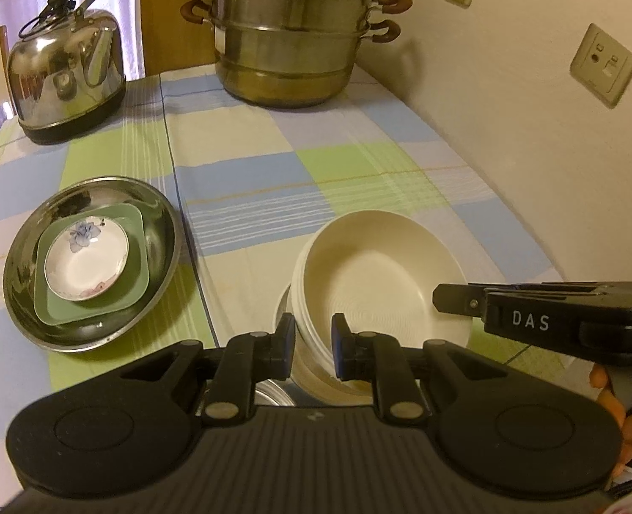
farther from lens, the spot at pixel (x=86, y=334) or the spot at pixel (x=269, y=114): The spot at pixel (x=269, y=114)
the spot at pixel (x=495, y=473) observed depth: 3.9 centimetres
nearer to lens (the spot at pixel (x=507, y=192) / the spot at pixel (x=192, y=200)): The spot at pixel (x=192, y=200)
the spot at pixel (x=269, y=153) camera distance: 41.0 centimetres
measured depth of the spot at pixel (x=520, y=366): 28.3 centimetres
